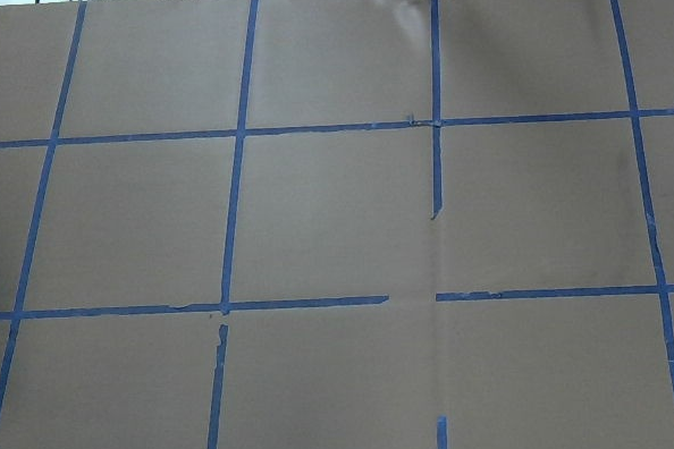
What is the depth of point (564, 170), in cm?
94.3
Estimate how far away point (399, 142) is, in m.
0.98
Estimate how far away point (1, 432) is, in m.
0.84
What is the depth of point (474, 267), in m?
0.90
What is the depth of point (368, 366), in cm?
85.6
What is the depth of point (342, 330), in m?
0.87
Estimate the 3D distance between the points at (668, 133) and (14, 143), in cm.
81.4
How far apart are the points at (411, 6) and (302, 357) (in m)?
0.51
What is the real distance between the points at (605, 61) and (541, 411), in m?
0.47
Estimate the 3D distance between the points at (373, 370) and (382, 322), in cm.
5.6
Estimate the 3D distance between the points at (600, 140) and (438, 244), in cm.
23.9
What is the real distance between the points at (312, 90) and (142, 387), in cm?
42.9
